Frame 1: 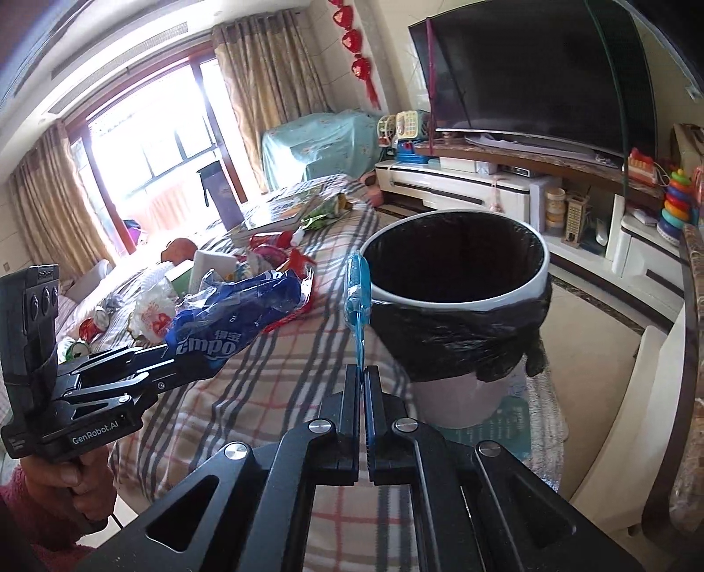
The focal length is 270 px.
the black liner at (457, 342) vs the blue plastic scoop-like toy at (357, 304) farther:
black liner
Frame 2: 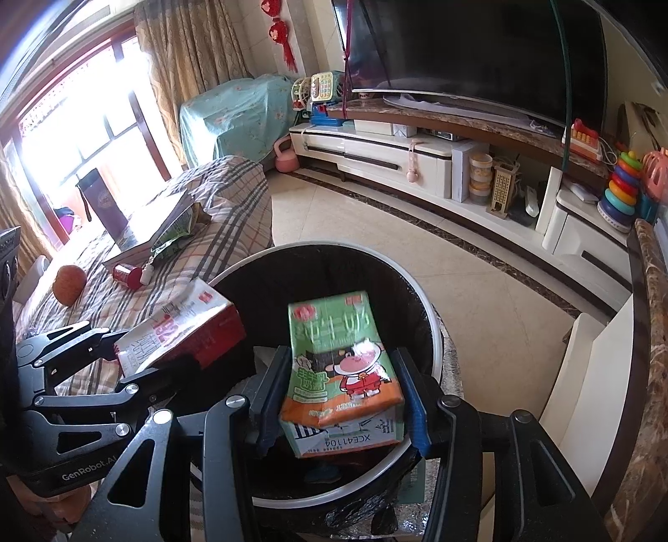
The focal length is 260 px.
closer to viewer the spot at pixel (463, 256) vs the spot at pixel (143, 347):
spot at pixel (143, 347)
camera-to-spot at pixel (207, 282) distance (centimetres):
25.9
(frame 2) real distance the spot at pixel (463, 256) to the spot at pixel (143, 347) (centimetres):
94.7
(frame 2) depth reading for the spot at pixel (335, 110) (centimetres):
108.4
